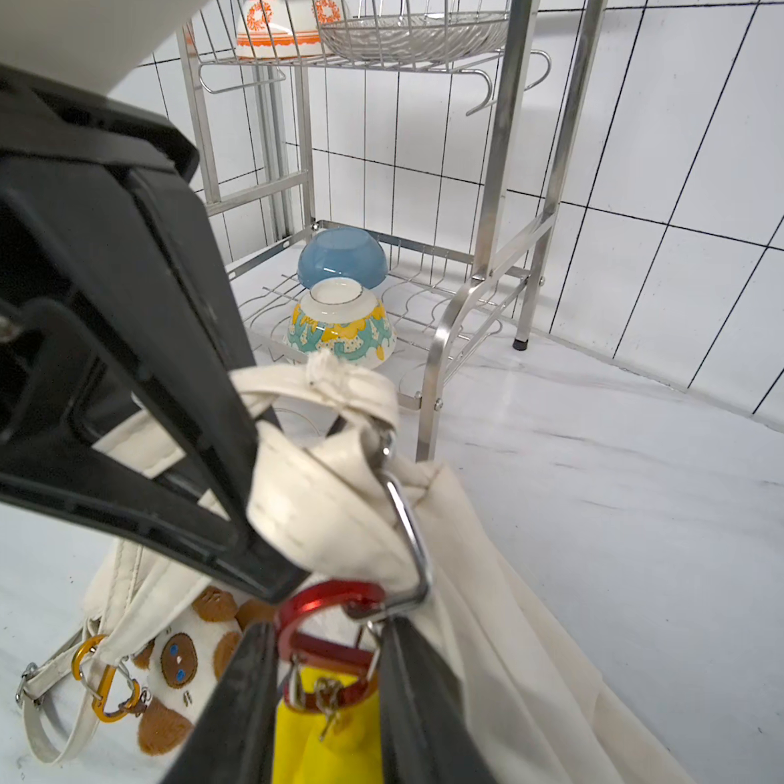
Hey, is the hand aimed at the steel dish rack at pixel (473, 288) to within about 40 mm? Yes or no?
No.
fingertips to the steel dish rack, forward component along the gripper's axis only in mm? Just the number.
273
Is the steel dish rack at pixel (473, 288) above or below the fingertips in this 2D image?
Above.
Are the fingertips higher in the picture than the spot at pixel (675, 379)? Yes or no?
No.
